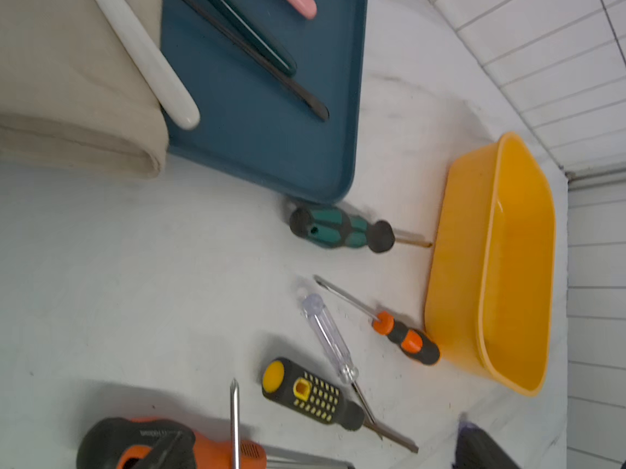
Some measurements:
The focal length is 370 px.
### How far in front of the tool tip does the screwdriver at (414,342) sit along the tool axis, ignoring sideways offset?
19.1 cm

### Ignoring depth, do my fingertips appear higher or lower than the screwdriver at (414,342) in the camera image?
lower

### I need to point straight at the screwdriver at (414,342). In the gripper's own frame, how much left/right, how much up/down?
right by 8.9 cm, then down by 13.9 cm

